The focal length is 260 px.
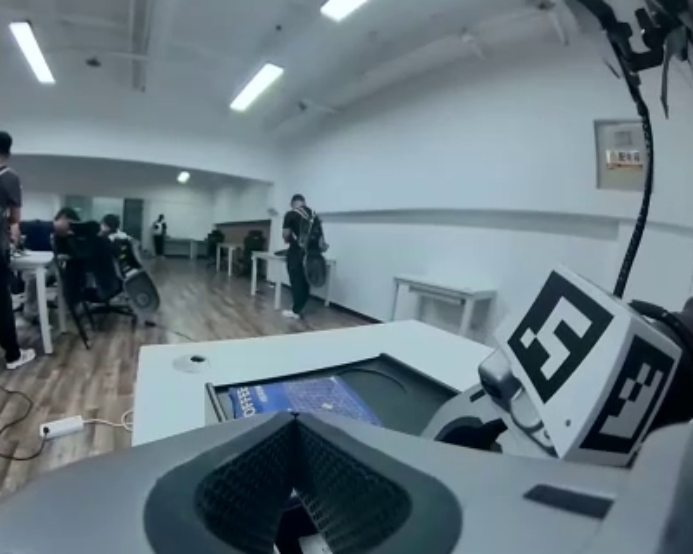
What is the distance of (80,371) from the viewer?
3.674ft

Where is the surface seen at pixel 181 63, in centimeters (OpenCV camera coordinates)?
(-208.2, -298.8, 253.3)

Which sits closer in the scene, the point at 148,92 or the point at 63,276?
the point at 63,276

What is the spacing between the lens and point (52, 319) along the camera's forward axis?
1561 millimetres

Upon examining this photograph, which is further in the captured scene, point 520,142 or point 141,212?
point 141,212

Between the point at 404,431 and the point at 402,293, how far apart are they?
298.2 centimetres

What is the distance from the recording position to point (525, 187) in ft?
7.09

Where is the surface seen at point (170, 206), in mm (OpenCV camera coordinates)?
(-3613, -1530, 4608)

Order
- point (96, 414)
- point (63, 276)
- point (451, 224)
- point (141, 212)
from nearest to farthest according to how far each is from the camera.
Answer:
point (96, 414) < point (63, 276) < point (451, 224) < point (141, 212)

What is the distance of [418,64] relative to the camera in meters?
2.63

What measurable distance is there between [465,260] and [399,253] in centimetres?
80.8

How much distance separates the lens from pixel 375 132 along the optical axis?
3.29 metres

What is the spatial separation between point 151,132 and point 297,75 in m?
2.47

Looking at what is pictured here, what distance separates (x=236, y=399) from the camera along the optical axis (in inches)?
8.22

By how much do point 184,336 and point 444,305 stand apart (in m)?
2.61

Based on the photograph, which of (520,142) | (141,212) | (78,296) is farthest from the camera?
(141,212)

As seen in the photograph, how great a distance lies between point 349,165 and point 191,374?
3.76m

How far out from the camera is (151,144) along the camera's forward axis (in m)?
3.21

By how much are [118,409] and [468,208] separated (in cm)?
321.3

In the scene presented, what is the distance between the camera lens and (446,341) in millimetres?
728

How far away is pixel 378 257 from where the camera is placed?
3.42 meters

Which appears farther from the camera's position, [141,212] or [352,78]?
[141,212]

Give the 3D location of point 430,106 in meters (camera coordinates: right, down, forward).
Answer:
(1.012, -1.915, 2.713)
